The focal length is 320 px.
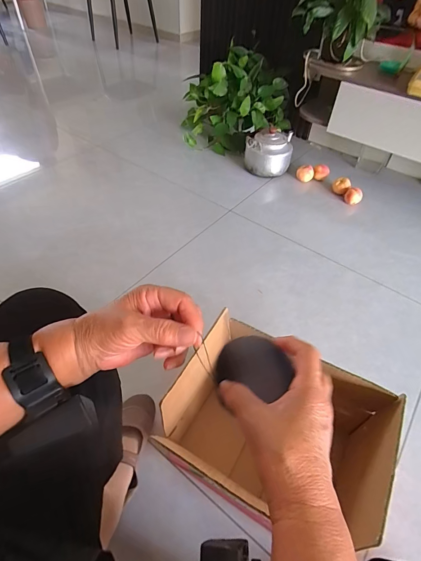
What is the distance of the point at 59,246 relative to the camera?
1094mm

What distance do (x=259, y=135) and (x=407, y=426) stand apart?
46.54 inches

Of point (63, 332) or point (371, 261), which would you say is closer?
point (63, 332)

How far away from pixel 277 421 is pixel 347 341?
718 mm

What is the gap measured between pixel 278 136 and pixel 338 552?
143.4cm

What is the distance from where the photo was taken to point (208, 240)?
1146 millimetres

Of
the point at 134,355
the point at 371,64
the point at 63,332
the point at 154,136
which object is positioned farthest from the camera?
the point at 154,136

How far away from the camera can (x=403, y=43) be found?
1.23 m

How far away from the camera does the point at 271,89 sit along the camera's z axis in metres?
1.47

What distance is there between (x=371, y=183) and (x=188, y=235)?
35.58 inches

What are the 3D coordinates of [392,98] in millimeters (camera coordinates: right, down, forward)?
(663, -662, 1177)

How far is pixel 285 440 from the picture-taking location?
23.2cm

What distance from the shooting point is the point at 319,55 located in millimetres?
1284

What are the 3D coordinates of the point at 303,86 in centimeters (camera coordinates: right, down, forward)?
(40.0, -83.4, 138.8)

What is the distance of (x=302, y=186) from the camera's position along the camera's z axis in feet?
4.65

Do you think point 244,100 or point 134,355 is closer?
point 134,355

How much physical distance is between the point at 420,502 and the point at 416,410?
7.78 inches

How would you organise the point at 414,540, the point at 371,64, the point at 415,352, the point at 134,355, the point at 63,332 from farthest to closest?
the point at 371,64, the point at 415,352, the point at 414,540, the point at 134,355, the point at 63,332

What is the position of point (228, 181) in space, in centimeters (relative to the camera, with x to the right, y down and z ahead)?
(7.6, -42.5, 139.2)

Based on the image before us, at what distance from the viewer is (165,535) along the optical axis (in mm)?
579

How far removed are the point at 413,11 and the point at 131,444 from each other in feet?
5.64

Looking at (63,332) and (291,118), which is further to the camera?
(291,118)

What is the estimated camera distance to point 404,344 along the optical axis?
2.936ft
